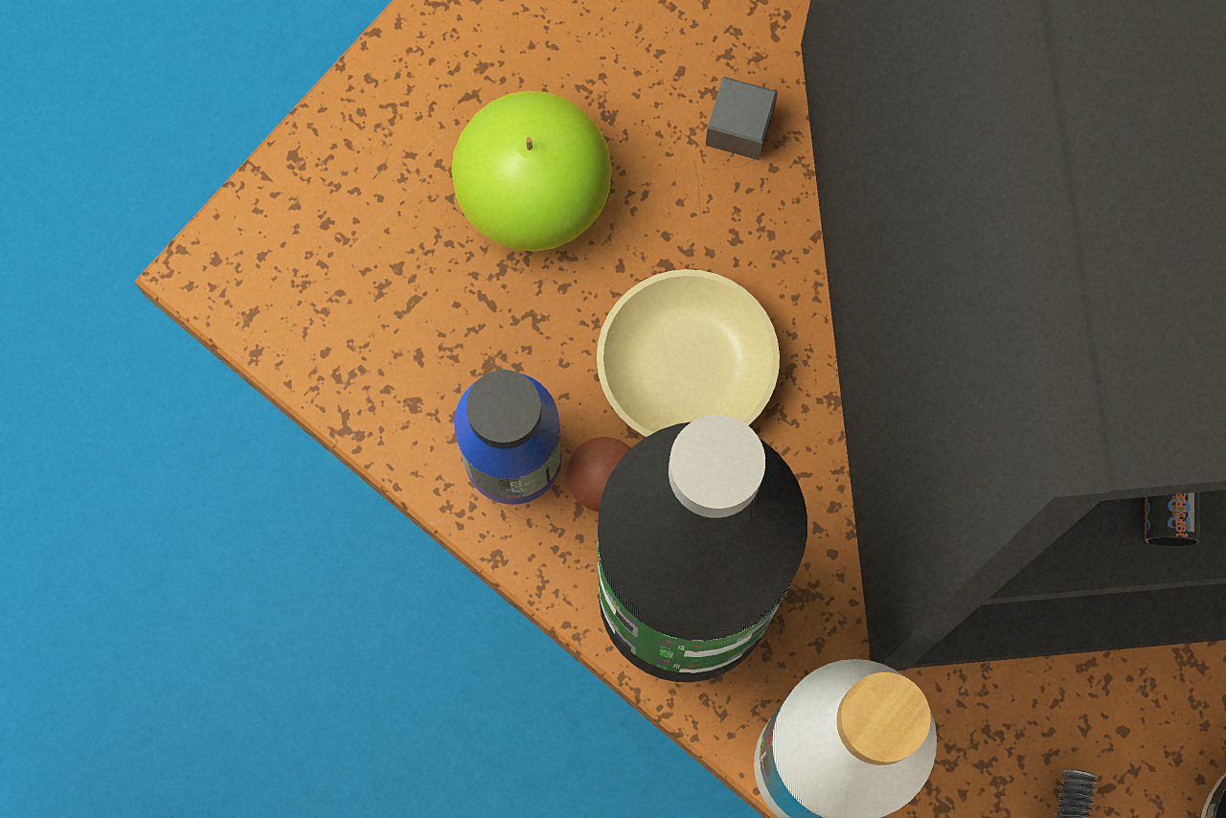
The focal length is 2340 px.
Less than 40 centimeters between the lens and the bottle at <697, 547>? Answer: no
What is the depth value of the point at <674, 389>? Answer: 104.4 centimeters
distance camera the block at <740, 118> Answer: 104.9 centimeters
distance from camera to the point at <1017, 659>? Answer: 102.2 centimeters
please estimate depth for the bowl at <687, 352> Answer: 104.8 centimeters
